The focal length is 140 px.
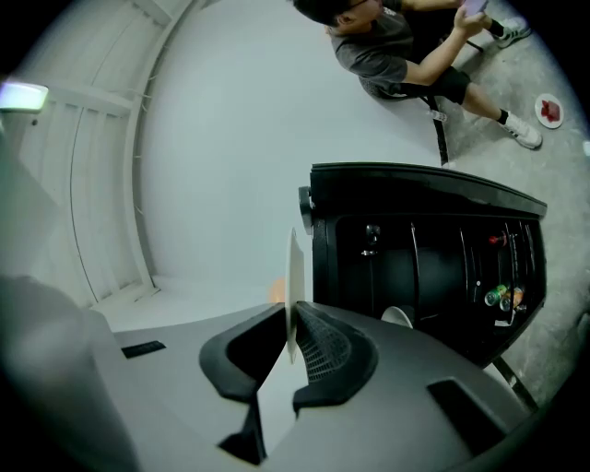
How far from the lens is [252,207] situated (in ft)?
2.697

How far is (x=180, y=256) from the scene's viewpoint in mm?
1004

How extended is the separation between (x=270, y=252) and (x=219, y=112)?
3.413ft

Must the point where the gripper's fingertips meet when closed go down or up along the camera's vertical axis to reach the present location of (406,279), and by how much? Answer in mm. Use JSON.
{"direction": "down", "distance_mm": 108}

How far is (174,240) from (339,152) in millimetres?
1410

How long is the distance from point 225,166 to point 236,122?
308mm

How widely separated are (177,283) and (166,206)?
733mm

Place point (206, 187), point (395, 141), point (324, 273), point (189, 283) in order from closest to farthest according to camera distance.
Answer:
point (324, 273)
point (395, 141)
point (206, 187)
point (189, 283)

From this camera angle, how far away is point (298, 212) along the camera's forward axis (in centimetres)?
79.0

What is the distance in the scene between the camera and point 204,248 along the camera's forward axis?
94.0cm

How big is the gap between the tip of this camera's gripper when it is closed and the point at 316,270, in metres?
0.086

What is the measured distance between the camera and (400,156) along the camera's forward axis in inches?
25.62

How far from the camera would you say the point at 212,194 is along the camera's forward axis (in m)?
0.841

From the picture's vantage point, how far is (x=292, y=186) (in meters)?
0.764

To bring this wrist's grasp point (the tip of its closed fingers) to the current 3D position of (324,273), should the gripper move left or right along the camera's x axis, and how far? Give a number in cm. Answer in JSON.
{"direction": "right", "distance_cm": 4.6}

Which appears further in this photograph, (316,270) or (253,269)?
(253,269)

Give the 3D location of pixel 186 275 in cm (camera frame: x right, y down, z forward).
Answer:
(-96.5, 36.2, 103.3)

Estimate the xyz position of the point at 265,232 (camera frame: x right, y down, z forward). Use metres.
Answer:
(-0.184, -0.011, 0.842)

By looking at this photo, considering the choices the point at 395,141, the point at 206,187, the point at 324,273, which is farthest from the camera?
the point at 206,187

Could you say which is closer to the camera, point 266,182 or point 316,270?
point 316,270

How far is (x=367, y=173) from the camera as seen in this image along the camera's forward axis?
148mm

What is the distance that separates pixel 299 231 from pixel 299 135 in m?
0.561

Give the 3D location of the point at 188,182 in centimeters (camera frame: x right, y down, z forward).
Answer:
(-79.2, -39.2, 85.2)

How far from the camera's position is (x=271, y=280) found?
35.52 inches

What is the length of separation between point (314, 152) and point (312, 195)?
688 millimetres

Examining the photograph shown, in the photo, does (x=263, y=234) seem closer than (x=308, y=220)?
No

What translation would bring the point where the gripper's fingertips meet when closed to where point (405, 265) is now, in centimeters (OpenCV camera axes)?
(39.7, 5.5, 30.5)
